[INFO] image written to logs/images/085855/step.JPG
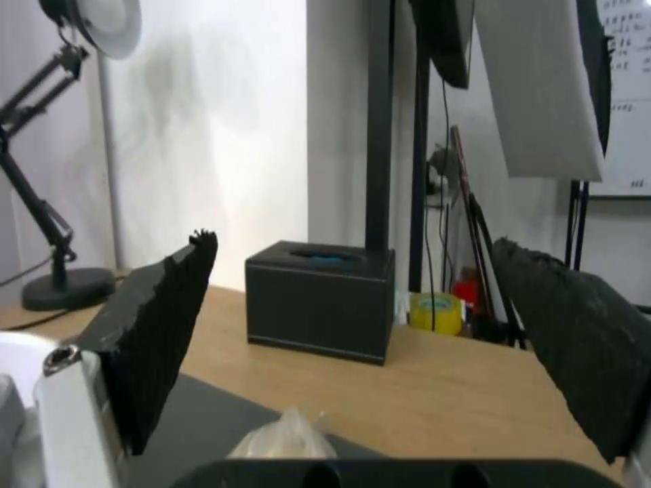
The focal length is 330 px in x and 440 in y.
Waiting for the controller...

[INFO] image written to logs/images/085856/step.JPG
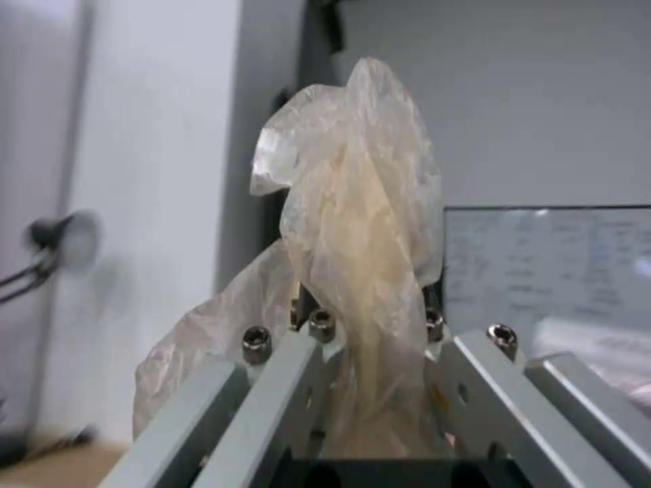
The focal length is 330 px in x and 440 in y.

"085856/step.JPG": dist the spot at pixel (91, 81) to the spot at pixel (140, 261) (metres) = 0.484
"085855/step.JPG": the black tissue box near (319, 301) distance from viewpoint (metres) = 0.433
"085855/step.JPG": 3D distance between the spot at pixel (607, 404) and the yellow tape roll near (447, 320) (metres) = 0.820
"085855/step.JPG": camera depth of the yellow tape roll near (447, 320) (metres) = 0.852
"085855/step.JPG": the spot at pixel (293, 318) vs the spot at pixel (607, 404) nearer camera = spot at pixel (607, 404)
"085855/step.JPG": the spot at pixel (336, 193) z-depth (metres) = 0.713
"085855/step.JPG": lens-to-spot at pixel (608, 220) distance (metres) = 2.212
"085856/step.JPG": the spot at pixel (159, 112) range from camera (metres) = 0.963
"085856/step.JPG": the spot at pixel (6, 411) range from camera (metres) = 0.918
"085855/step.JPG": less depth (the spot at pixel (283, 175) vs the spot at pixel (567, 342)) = spot at pixel (567, 342)
